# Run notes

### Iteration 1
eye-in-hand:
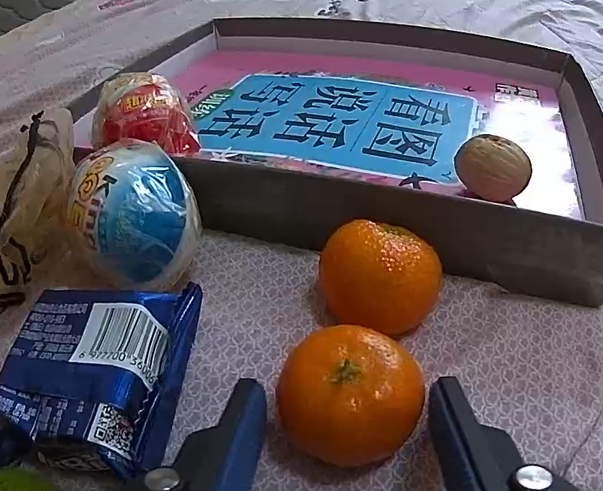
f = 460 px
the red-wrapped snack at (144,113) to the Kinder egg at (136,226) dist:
8 centimetres
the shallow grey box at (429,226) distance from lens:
16 centimetres
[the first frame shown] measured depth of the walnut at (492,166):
18 centimetres

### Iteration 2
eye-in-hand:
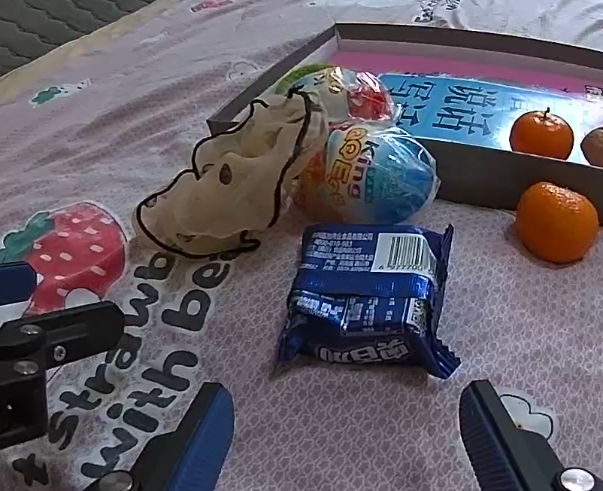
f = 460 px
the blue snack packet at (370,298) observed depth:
16 centimetres
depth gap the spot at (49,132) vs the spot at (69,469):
24 centimetres
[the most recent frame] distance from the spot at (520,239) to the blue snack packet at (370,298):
9 centimetres
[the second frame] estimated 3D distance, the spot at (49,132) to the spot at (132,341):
30 centimetres
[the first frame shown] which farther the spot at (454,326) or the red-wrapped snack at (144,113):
the red-wrapped snack at (144,113)
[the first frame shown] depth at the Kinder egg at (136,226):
14 centimetres
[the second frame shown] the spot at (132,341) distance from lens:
20 centimetres
